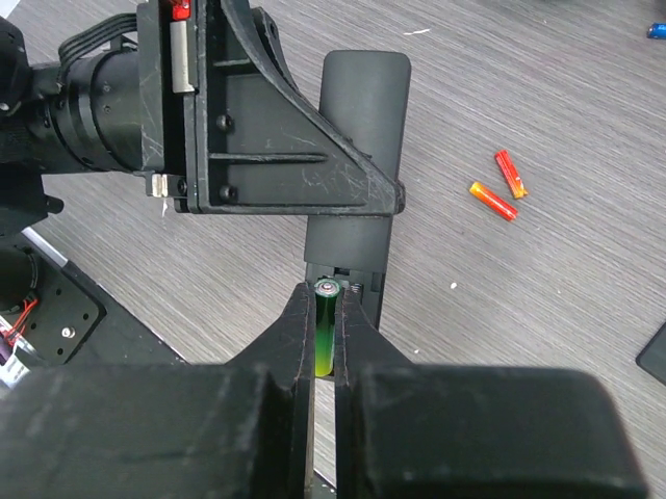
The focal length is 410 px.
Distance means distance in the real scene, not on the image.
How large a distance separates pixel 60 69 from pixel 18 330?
319 millimetres

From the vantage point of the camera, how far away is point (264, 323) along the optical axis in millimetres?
358

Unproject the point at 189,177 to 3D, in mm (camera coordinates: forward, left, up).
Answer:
(167, 60, 30)

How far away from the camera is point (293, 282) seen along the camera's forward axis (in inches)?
14.19

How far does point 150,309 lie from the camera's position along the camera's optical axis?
0.38 meters

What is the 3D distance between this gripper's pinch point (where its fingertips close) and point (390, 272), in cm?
20.5

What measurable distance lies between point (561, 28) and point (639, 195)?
16.3 centimetres

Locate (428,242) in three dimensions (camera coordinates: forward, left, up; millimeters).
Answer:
(347, -80, 5)

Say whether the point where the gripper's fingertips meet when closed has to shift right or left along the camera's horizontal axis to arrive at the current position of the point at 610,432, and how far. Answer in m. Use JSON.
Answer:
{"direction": "right", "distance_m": 0.024}

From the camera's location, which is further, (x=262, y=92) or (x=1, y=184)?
(x=1, y=184)

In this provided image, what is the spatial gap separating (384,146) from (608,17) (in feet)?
1.06

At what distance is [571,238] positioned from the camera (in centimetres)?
32.8

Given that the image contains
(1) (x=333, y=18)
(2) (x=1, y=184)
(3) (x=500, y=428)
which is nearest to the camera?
(3) (x=500, y=428)

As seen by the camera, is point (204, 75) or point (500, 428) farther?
point (204, 75)

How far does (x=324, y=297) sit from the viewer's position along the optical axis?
0.14m

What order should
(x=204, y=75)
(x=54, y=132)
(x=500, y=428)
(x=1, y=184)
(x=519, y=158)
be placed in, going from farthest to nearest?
1. (x=519, y=158)
2. (x=1, y=184)
3. (x=54, y=132)
4. (x=204, y=75)
5. (x=500, y=428)

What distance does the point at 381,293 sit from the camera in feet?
0.62

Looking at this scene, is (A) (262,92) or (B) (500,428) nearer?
(B) (500,428)

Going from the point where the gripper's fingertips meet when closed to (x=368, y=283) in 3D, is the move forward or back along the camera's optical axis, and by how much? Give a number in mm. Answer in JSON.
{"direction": "forward", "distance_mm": 35}

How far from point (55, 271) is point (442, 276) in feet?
1.20

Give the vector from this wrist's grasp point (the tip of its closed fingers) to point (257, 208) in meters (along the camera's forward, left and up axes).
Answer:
(0.019, 0.029, 0.035)

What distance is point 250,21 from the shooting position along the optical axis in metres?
0.17

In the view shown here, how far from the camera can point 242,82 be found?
174 mm

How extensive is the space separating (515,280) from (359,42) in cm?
26.2

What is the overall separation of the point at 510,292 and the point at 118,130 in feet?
0.97

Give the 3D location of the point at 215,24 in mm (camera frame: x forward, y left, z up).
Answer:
(164, 48, 91)

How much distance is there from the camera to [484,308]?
0.33m
